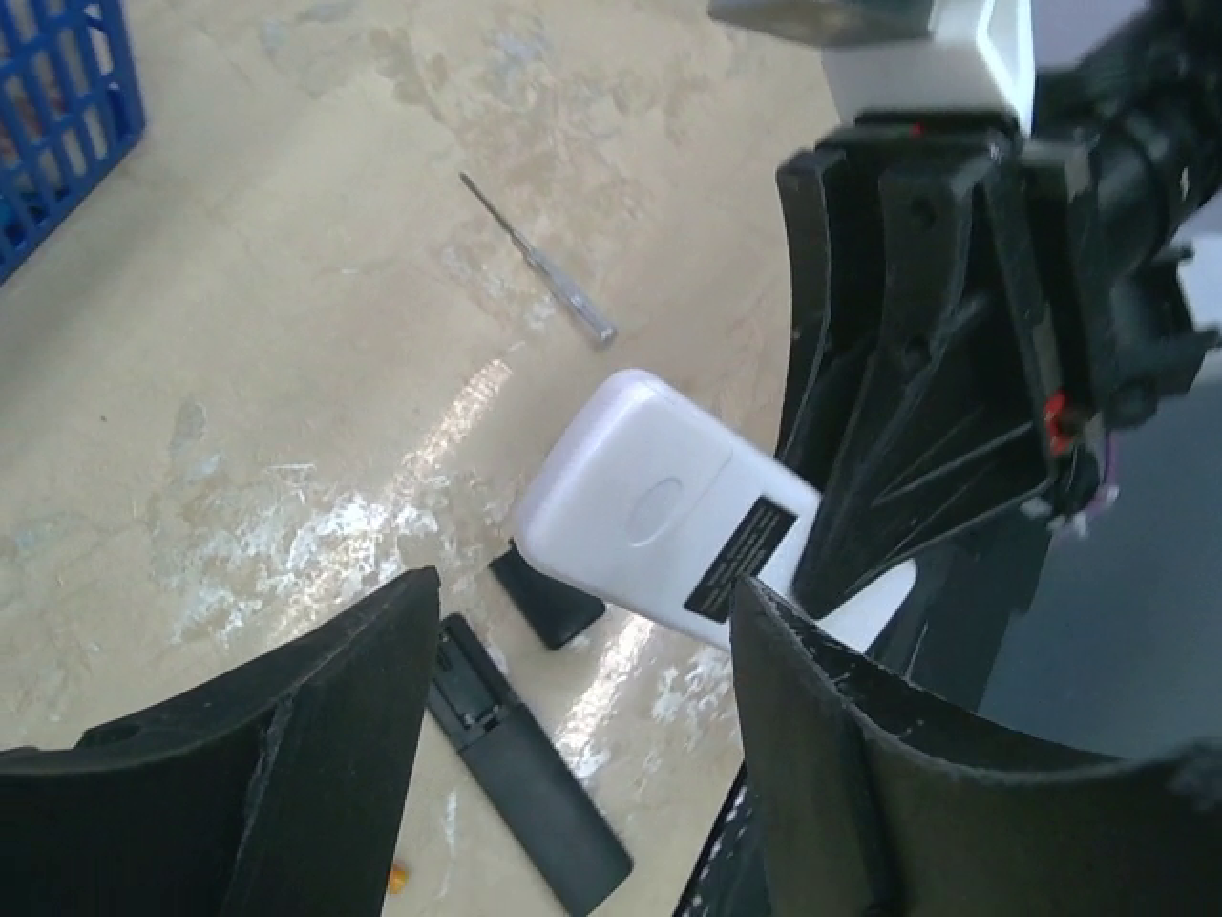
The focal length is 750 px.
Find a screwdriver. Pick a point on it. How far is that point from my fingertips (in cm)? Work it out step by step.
Where the fingertips would meet: pixel (581, 587), depth: about 14.8 cm
Screwdriver: pixel (562, 285), depth: about 44.3 cm
Forward = object depth - fingertip depth = 44.3 - 14.8 = 29.5 cm
Right of the fingertips: about -2.8 cm
Down from the fingertips: about -13.1 cm
Total distance = sqrt(forward^2 + right^2 + down^2) = sqrt(29.5^2 + (-2.8)^2 + (-13.1)^2) = 32.4 cm
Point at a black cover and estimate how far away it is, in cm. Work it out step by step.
Pixel: (489, 726)
Edge pixels: (484, 788), (550, 743)
Size in pixels = sqrt((550 - 484)^2 + (788 - 743)^2) = 80 px
Real size: about 3.6 cm
Depth = focal length * real size / size in pixels = 750 * 3.6 / 80 = 33.8 cm
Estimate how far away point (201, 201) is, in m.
0.394
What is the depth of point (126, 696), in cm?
32.0
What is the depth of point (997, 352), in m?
0.188
